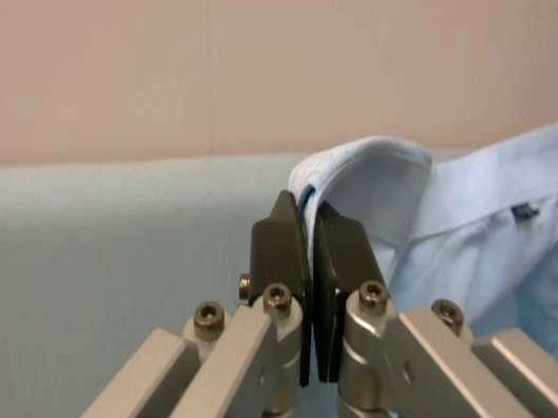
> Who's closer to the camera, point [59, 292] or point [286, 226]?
Point [286, 226] is closer.
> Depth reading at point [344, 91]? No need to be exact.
59cm from the camera.
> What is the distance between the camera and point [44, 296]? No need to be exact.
The depth is 43cm.
